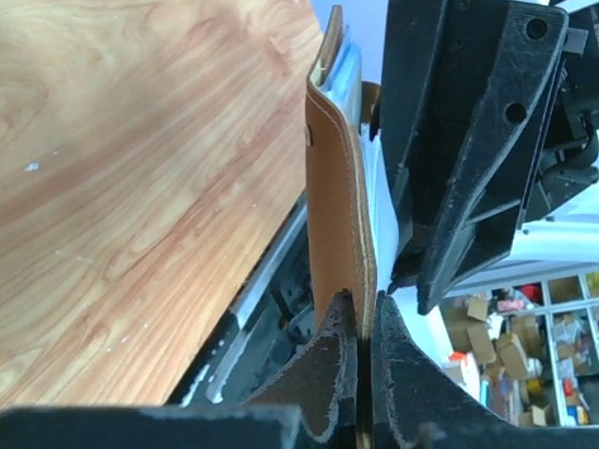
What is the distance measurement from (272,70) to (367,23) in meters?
0.226

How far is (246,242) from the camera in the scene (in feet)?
1.362

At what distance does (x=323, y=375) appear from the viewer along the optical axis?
0.292 feet

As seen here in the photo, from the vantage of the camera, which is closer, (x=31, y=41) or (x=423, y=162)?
(x=423, y=162)

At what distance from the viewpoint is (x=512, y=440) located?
32 millimetres

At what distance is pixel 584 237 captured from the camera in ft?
1.426

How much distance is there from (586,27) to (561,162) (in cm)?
8.7

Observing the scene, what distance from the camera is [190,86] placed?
39.6cm

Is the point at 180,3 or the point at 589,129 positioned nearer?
the point at 589,129

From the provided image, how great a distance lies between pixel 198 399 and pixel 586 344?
493.3cm

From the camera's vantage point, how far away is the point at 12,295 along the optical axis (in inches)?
9.58

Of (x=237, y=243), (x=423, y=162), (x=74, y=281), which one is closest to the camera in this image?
(x=423, y=162)

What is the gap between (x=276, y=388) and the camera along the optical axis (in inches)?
3.34

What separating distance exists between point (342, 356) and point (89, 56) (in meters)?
0.273

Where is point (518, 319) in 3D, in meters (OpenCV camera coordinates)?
(2.136, 0.926, 5.084)

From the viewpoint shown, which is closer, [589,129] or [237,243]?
[589,129]

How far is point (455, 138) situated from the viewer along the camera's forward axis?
0.698ft

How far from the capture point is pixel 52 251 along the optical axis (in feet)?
0.872

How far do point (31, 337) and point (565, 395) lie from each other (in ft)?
15.566

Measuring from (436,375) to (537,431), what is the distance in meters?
0.058

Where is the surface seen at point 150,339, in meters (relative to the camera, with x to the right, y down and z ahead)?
(-0.080, 0.063, 0.307)

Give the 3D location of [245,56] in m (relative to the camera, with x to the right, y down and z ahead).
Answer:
(-0.044, -0.142, 0.477)

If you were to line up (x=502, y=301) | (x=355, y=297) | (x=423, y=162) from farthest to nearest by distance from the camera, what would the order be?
(x=502, y=301) → (x=423, y=162) → (x=355, y=297)
